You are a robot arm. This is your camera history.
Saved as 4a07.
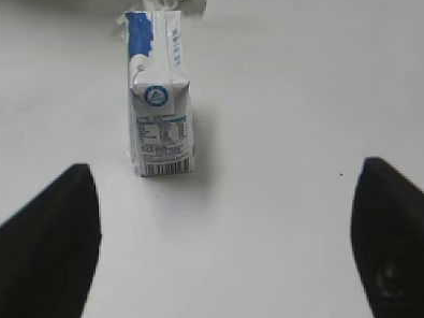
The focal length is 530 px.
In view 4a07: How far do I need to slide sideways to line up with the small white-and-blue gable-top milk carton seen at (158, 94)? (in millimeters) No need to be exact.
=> Left 37 millimeters
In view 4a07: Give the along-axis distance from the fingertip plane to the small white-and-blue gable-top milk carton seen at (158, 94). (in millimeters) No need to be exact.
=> 164 millimeters
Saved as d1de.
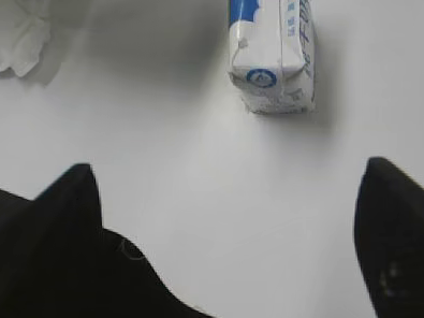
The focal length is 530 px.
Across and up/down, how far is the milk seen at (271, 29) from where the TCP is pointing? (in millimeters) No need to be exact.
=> Right 20 millimeters, up 5 millimeters
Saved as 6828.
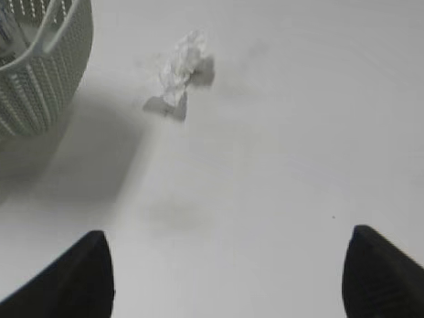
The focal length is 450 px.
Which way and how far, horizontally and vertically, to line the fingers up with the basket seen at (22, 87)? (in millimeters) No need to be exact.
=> Left 131 millimeters, up 2 millimeters
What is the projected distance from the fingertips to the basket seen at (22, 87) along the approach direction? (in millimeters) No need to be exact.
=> 193 millimeters
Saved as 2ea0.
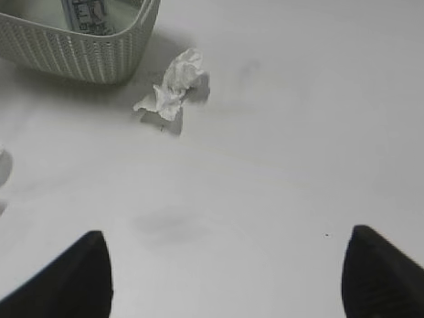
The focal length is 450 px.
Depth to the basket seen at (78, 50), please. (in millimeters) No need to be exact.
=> 410 millimeters
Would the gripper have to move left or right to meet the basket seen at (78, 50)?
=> Left
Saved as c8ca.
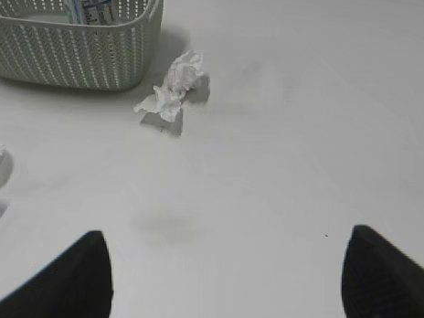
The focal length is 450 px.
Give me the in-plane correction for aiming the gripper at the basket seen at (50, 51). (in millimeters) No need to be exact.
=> Left 160 millimeters, up 2 millimeters
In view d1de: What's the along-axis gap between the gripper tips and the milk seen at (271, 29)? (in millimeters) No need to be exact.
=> 116 millimeters
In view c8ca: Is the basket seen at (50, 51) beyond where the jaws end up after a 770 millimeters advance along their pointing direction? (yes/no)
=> No
